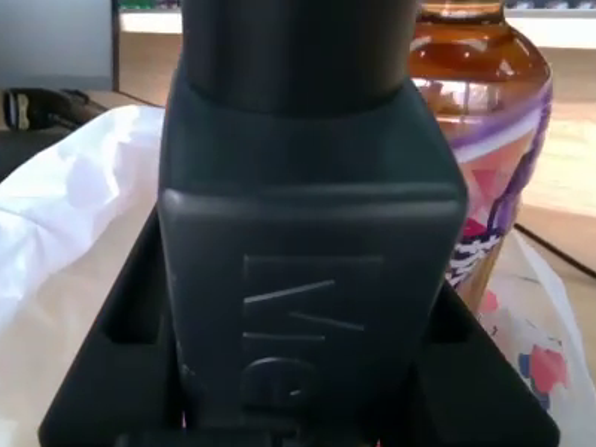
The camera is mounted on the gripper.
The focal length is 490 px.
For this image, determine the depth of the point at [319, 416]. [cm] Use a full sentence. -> The estimated depth of the point at [319, 416] from the camera is 7.8 cm.
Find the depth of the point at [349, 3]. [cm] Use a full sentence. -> The point at [349, 3] sits 5.4 cm from the camera.
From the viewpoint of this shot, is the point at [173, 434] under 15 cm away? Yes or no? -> yes
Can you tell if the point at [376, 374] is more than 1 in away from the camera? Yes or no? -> yes
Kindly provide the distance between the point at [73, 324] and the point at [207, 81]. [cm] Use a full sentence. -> A straight line from the point at [73, 324] to the point at [207, 81] would be 20.0 cm long.
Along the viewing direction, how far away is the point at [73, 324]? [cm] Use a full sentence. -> The point at [73, 324] is at a depth of 22.3 cm.
